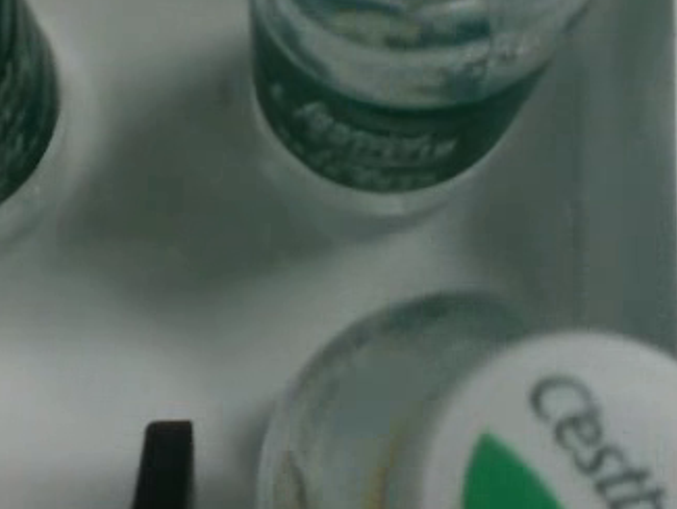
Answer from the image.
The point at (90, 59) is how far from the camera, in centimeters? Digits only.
32.3
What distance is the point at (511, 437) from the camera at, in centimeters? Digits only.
11.6
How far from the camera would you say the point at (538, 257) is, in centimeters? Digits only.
31.7
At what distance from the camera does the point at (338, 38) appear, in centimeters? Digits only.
20.6
